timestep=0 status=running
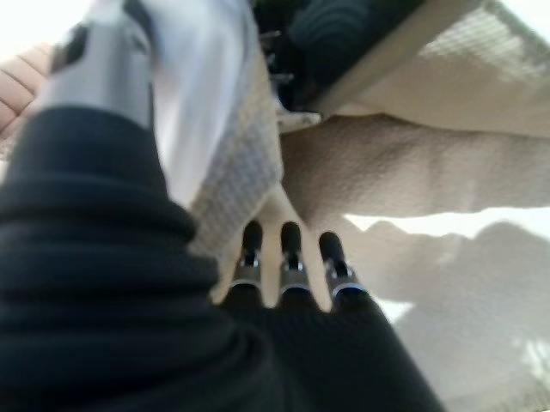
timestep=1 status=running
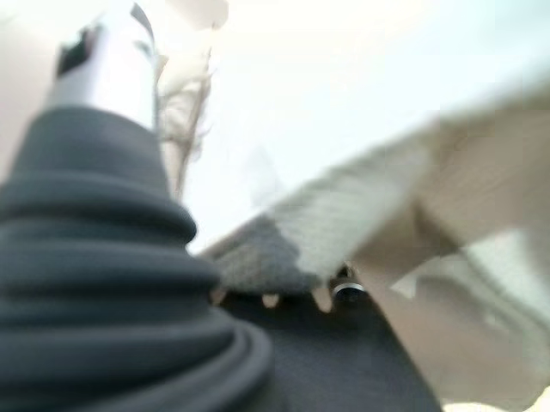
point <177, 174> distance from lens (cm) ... 89.9
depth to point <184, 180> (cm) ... 88.3
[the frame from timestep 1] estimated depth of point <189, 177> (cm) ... 85.8
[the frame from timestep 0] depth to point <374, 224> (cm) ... 25.7
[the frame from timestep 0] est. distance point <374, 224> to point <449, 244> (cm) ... 6.8
